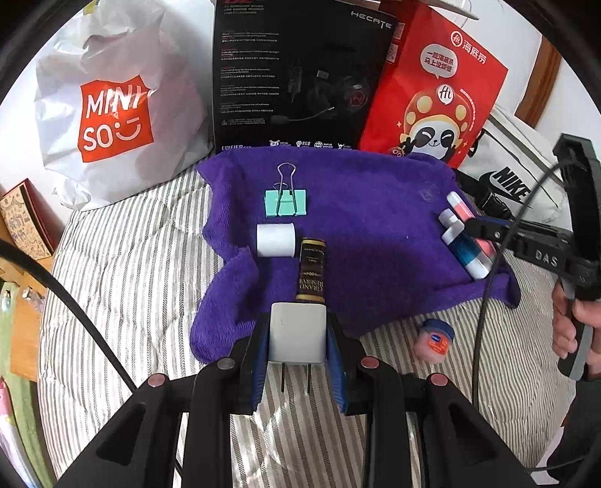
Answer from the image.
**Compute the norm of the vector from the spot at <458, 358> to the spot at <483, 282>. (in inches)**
roughly 3.3 inches

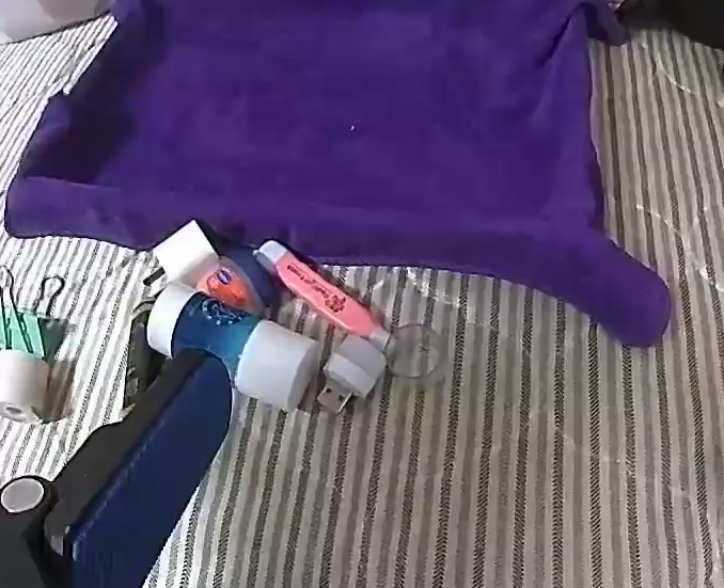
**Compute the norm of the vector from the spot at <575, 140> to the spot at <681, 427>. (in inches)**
roughly 6.1 inches

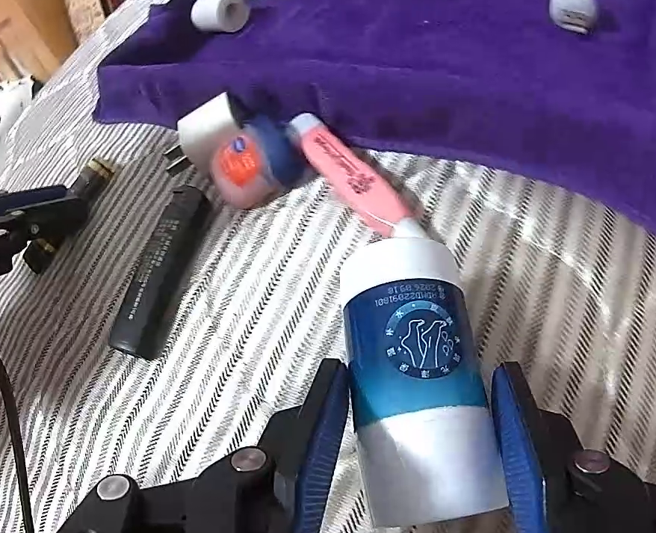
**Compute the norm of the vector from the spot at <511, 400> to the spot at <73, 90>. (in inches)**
roughly 17.5 inches

